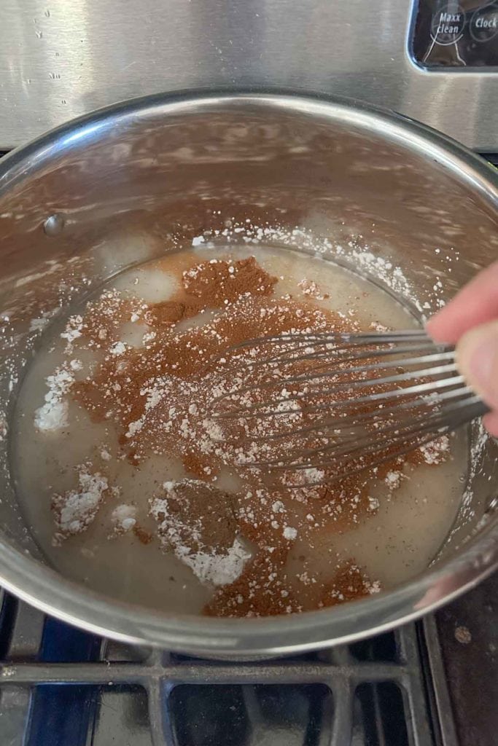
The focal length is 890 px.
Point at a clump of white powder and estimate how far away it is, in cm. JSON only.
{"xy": [191, 539], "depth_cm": 35.1}
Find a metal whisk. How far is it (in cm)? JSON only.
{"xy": [342, 399], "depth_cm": 38.7}
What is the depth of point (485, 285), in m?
0.313
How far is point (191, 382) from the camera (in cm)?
39.3
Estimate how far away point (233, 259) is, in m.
0.436
